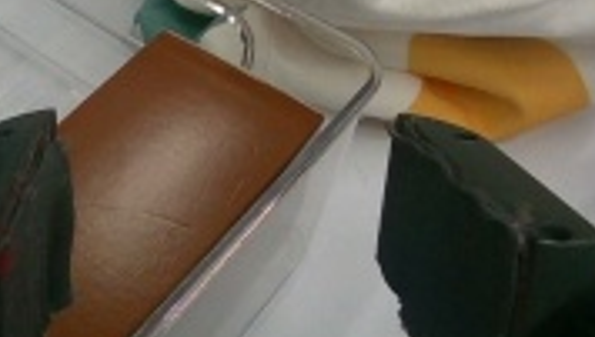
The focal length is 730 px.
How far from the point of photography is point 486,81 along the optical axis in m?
0.244

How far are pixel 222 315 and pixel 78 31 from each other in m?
0.133

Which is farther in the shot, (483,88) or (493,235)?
(483,88)

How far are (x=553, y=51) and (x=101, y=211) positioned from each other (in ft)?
0.543

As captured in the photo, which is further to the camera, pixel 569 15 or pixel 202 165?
pixel 569 15

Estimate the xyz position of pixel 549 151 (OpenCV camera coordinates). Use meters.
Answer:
(0.081, -0.006, 0.259)

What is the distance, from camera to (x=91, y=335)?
132 millimetres

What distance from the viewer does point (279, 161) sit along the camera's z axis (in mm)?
162

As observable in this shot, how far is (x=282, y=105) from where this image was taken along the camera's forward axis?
17.2 cm

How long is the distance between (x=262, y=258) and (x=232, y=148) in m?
0.037

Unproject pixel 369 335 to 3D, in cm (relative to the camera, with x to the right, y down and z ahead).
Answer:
(1.9, 4.6, 21.0)

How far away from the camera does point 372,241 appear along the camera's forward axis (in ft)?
0.747

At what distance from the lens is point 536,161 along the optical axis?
25.6 centimetres

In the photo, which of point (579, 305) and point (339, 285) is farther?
point (339, 285)

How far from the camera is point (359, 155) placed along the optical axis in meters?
0.245

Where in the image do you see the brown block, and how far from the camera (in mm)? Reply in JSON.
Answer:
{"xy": [185, 161], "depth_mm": 158}

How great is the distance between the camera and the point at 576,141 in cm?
26.4

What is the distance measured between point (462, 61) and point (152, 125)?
0.388 ft
